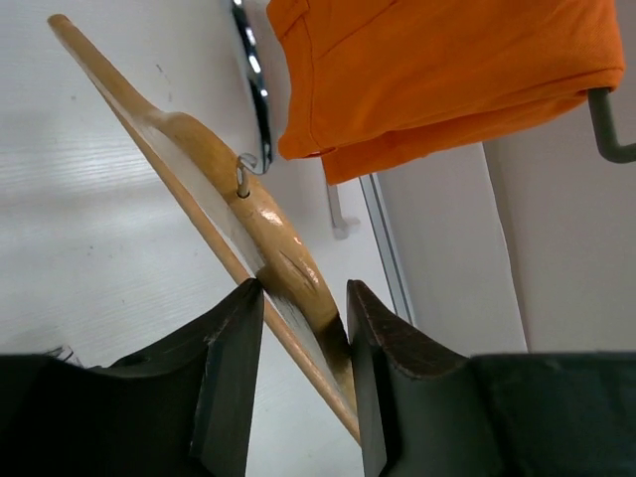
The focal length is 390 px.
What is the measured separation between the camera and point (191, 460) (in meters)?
0.071

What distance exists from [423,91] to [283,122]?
261 mm

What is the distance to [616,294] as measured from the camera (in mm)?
532

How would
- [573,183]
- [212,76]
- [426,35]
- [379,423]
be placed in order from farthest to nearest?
[573,183], [212,76], [426,35], [379,423]

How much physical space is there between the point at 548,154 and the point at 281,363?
47.7 centimetres

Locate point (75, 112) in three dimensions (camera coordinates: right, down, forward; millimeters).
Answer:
(-235, -125, 367)

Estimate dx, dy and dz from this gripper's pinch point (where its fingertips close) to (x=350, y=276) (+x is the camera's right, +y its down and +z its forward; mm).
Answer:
(49, 32, 422)

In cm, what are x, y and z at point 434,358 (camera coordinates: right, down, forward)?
(2.2, 2.2, 7.4)

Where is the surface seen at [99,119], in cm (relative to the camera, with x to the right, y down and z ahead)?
(-21.8, -12.3, 38.0)

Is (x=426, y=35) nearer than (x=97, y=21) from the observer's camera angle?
Yes

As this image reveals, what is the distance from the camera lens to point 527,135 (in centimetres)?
57.7

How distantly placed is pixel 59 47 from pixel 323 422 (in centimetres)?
51.5

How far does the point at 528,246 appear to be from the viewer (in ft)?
1.979

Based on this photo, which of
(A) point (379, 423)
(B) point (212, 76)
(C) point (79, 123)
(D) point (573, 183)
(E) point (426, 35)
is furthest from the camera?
(D) point (573, 183)

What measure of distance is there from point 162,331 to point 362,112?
0.290 metres

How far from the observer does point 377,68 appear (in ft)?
1.053

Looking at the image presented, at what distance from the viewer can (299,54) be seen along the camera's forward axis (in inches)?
15.46

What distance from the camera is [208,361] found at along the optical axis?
0.248 feet

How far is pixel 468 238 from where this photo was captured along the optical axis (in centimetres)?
61.8

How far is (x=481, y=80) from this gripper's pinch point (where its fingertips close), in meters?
0.219

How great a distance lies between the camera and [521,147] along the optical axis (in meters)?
0.586

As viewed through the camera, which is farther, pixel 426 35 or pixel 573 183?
pixel 573 183

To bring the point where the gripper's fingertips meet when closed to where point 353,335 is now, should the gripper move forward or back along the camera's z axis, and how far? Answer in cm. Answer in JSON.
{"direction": "back", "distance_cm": 2.9}

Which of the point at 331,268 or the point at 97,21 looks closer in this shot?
the point at 97,21

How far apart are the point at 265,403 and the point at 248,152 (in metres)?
0.307

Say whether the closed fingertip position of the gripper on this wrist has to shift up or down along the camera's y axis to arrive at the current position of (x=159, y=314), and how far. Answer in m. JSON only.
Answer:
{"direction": "down", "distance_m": 0.056}

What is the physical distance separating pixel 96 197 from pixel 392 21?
1.022 feet
